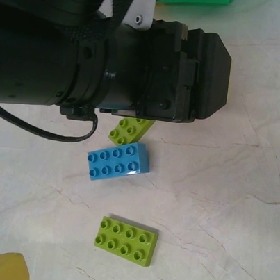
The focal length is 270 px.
The fingertips would draw even with the blue lego at (x=118, y=162) after a forward move of 189 mm.
The side of the gripper that the lime lego at (x=126, y=240) is on is the left.
In this image, the blue lego at (x=118, y=162) sits on the gripper's left.
Along the tool axis, the lime lego at (x=126, y=240) sits beyond the tool tip by 137 mm.
